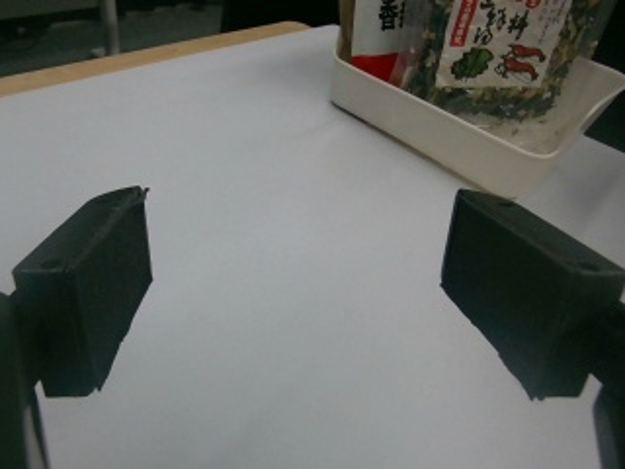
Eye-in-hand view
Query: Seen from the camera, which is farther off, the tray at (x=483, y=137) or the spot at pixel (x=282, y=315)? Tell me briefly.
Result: Looks like the tray at (x=483, y=137).
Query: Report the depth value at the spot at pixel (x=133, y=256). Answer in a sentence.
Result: I'd estimate 9.2 centimetres.
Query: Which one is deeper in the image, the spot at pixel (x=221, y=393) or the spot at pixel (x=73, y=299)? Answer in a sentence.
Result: The spot at pixel (x=221, y=393) is farther.
